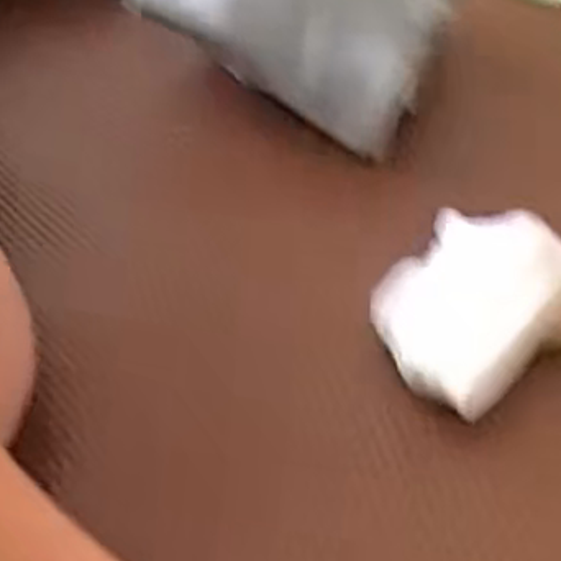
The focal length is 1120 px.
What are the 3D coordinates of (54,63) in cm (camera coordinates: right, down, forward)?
(-14.7, -14.1, 71.0)

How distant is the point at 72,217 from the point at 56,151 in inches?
1.64

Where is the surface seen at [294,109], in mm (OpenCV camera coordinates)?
(8, -100, 652)

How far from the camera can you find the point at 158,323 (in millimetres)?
666

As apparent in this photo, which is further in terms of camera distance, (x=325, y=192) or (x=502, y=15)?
(x=502, y=15)

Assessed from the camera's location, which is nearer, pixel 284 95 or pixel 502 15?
pixel 284 95

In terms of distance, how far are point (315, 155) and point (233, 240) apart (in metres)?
0.07

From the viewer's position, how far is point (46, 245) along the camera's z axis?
67.1 centimetres

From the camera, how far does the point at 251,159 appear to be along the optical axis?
0.65m

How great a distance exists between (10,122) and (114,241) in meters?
0.10

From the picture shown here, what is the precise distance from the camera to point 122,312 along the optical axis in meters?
0.67

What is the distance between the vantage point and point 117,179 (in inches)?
25.89

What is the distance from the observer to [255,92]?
658 millimetres

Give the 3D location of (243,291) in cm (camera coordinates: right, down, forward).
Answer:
(-2.2, 0.6, 64.8)

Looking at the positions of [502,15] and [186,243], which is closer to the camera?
[186,243]

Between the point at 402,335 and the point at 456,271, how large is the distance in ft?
0.14

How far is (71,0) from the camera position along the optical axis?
29.73 inches

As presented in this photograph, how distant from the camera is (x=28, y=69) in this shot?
0.71 m

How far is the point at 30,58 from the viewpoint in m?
0.71

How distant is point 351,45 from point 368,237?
10.7cm

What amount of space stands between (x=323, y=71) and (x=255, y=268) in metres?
0.12
